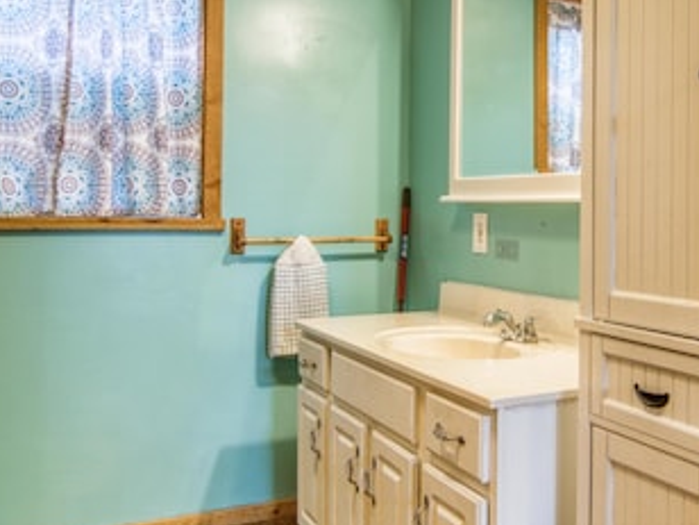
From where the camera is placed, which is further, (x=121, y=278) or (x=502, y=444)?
(x=121, y=278)

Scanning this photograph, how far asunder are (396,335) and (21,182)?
1.42 meters

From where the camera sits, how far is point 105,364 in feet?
10.2

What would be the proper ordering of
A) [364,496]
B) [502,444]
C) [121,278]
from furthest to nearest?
[121,278]
[364,496]
[502,444]

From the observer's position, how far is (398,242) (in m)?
3.40

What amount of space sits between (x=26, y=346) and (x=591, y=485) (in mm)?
2116

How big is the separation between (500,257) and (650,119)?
4.14 ft

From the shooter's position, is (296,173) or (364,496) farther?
(296,173)

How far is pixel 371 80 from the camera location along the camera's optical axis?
3336mm

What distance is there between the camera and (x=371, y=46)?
3.32 metres

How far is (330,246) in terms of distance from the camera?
10.9 ft

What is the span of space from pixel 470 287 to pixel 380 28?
1221mm

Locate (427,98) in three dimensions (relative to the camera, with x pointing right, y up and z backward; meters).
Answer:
(0.32, 0.67, -3.23)

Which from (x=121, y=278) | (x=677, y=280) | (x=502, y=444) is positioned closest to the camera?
(x=677, y=280)

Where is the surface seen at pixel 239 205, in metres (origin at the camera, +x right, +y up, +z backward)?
(-0.41, 0.22, -3.18)

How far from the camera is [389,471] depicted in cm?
219

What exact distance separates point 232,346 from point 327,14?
1370 mm

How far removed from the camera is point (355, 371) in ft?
7.80

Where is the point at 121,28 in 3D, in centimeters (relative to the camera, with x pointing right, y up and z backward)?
(-82, 85, -300)

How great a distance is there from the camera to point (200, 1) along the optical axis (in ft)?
10.1

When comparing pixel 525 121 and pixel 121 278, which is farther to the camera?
pixel 121 278

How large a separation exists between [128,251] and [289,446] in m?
1.00

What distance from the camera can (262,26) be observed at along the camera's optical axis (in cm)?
316
